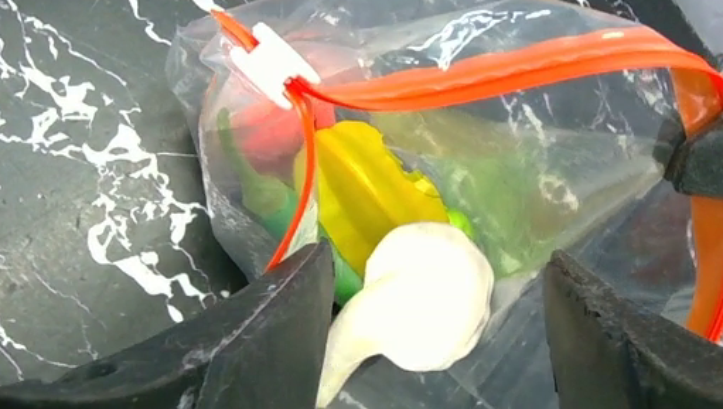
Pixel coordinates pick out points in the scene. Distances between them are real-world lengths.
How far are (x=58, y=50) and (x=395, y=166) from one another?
0.639 feet

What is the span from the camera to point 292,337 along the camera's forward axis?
118 millimetres

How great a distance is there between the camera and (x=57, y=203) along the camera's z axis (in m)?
0.325

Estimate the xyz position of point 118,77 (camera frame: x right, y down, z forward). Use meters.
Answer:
(-0.130, -0.069, 0.348)

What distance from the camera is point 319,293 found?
140 mm

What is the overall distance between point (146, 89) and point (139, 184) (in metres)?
0.054

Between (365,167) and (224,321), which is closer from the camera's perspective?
(224,321)

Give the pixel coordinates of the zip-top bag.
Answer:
[563,176]

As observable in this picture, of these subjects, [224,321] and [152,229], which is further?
[152,229]

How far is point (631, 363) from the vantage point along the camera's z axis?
0.079m

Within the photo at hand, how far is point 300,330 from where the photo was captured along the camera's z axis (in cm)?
12.5

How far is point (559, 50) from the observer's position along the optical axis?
0.385 ft

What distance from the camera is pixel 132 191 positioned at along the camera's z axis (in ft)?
1.114

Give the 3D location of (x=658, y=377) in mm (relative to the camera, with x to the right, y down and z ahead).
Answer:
(36, 21, 71)

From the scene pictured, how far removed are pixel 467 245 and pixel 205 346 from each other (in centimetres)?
17.4

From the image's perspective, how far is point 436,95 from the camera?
122mm

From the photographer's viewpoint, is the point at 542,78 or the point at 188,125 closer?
the point at 542,78
